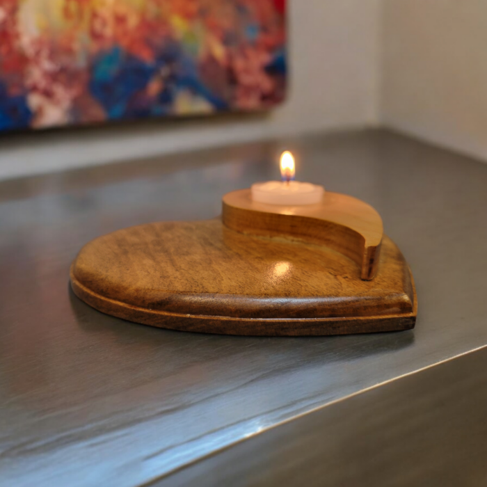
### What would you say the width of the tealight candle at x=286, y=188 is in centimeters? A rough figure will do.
4

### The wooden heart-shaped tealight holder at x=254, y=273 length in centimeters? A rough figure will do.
17

